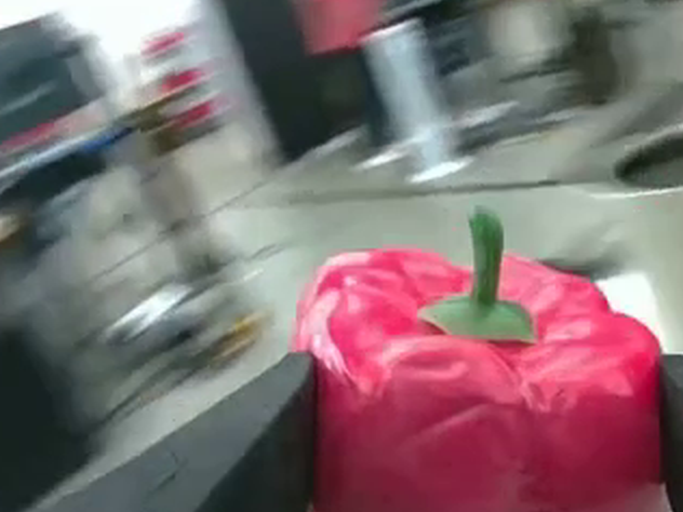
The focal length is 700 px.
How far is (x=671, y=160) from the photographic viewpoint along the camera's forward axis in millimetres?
454

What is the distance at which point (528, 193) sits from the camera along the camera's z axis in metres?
3.26

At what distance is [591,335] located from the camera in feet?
0.34

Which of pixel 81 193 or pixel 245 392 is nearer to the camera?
pixel 245 392

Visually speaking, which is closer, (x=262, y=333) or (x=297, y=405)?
(x=297, y=405)

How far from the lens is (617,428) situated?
93 mm

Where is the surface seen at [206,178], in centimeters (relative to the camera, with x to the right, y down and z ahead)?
(-87.9, -51.5, 479.3)

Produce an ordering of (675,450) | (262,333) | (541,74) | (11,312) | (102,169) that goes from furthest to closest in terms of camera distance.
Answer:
(541,74) > (102,169) > (262,333) > (11,312) > (675,450)

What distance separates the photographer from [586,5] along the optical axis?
12.757 ft

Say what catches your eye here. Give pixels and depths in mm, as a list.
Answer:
- red pepper [483, 411]: 91 mm

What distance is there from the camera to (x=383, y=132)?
4599 mm

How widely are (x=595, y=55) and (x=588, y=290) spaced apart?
4205mm

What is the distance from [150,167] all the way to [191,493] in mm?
3553

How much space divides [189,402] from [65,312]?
3.362 feet

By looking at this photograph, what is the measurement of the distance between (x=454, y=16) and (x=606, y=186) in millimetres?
3876

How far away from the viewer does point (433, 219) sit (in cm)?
345.8

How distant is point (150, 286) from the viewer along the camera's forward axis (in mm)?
3720

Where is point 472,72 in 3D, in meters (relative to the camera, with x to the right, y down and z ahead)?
(0.801, -1.117, 4.209)
